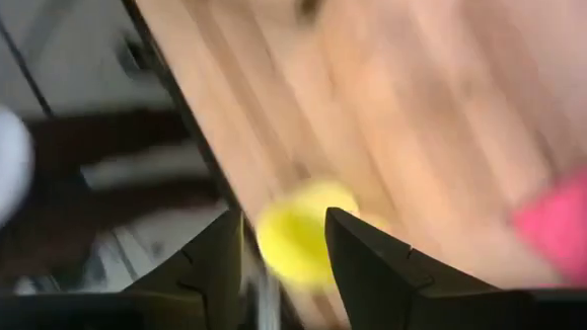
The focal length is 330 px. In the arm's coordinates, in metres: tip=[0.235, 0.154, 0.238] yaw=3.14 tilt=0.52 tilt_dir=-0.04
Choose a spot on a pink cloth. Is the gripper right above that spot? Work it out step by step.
Pink cloth: at (549, 221)
Going straight down, the gripper lands at: (405, 108)
Gap right in the picture ≈ 0.129 m
Gap up in the picture ≈ -0.086 m
Picture right, in the arm's axes = (cos(yaw), sin(yaw)) = (cos(3.14), sin(3.14)) = (-1.000, 0.002)
Picture up, in the arm's axes = (-sin(yaw), cos(yaw)) = (-0.002, -1.000)
Move = gap right × picture right + gap up × picture up = 0.129 × (-1.000, 0.002) + (-0.086) × (-0.002, -1.000) = (-0.129, 0.086) m
New position = tip + move = (0.235, 0.154) + (-0.129, 0.086) = (0.106, 0.240) m
Distance to move = √((-0.129)² + 0.086²) = 0.155 m
Lined up (within 0.02 m)? 0.155 ≥ 0.02, so no
